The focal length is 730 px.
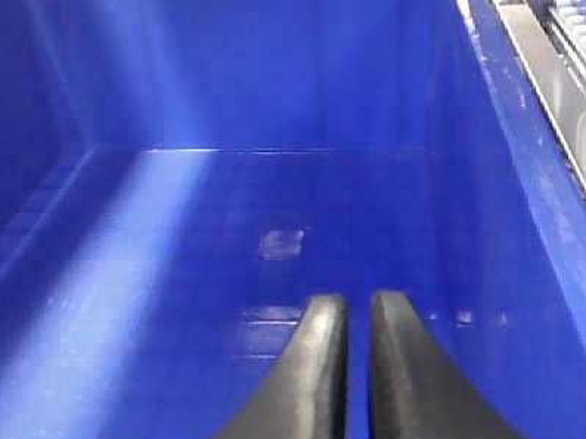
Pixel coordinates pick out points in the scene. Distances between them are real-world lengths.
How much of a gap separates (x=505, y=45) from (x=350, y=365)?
193mm

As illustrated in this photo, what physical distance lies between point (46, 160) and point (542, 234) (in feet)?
1.58

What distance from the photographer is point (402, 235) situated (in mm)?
515

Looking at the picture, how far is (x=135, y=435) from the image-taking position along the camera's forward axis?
0.38 metres

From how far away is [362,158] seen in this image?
61.2cm

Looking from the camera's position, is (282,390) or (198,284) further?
(198,284)

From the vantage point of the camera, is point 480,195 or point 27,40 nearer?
point 480,195

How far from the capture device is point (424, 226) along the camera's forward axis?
1.708ft

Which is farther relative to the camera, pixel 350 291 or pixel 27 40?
pixel 27 40

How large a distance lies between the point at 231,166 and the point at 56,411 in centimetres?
26.8

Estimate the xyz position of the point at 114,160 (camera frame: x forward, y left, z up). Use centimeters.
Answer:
(63.6, 15.1, 5.1)

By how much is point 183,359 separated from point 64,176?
0.25 m

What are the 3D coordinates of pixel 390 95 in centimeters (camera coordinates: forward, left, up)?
(59.4, -8.0, 10.2)

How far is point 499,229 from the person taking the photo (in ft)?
0.95

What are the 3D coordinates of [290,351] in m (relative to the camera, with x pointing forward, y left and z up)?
(0.099, 0.000, -0.017)

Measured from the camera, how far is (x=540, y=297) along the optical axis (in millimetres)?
222

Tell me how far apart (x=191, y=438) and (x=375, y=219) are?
0.720ft

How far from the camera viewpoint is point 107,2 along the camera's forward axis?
0.57m

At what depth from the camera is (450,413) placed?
8.1 cm

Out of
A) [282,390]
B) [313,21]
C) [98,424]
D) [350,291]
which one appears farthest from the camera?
[313,21]

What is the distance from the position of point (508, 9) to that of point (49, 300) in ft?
2.03

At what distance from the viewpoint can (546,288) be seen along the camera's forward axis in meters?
0.22

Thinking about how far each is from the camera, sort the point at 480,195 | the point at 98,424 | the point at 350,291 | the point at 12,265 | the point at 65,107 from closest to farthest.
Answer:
the point at 480,195, the point at 98,424, the point at 350,291, the point at 12,265, the point at 65,107
